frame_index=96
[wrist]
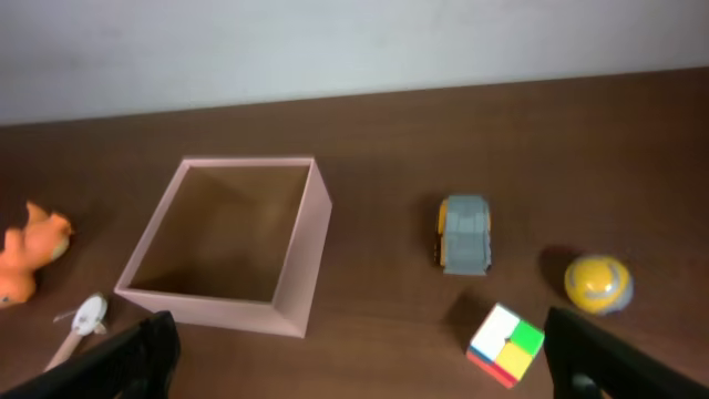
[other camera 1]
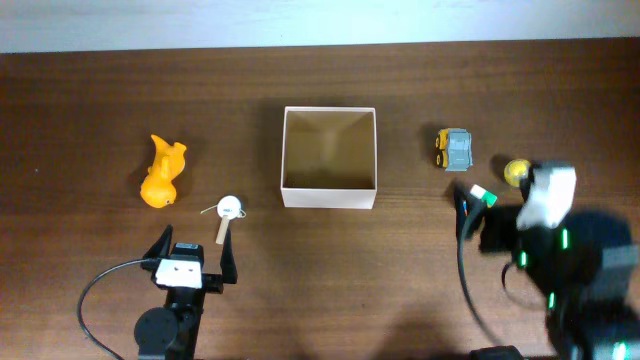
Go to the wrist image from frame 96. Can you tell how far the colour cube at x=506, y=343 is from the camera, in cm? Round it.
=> ~33cm
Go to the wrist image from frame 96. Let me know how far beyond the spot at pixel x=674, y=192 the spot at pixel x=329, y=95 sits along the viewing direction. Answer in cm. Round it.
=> ~23cm
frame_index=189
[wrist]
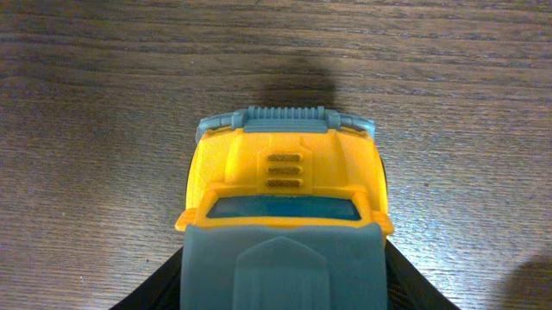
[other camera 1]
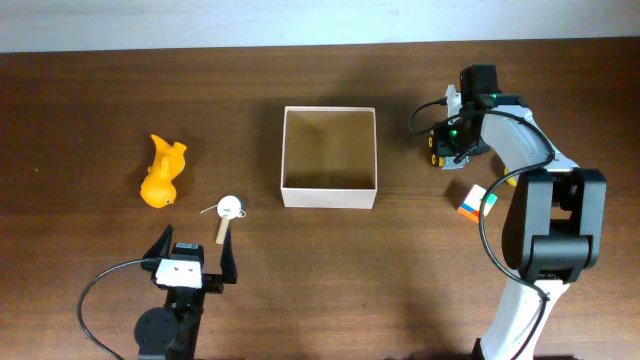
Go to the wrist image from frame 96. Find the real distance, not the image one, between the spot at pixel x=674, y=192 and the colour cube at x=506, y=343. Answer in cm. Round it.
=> ~31cm
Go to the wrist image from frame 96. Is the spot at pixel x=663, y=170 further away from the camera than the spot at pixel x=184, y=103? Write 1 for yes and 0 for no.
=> 0
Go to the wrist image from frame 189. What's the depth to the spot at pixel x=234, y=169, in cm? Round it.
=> ~7cm
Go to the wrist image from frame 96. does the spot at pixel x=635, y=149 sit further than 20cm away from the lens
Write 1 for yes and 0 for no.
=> 1
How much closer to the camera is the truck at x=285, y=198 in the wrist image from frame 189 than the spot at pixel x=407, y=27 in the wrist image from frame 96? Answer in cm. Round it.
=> 48cm
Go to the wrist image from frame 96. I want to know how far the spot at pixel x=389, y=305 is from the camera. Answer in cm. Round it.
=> ~42cm
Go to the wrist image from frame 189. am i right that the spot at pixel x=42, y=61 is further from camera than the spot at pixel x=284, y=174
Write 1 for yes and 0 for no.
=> 1
